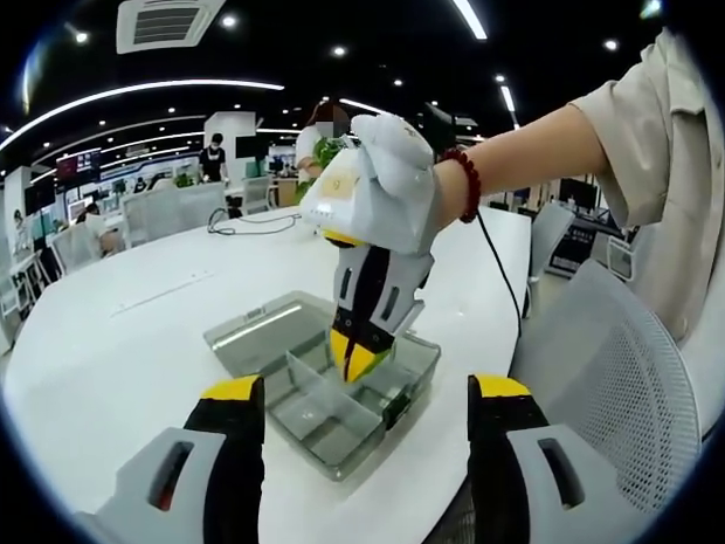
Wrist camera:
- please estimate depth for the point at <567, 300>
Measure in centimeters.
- 23.3 centimeters
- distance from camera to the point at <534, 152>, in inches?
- 5.6 inches
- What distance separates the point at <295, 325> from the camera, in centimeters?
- 29.4 centimeters
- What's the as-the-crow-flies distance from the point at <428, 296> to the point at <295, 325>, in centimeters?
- 24.0 centimeters
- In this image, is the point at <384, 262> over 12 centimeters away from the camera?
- yes
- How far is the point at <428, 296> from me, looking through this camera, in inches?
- 16.7 inches
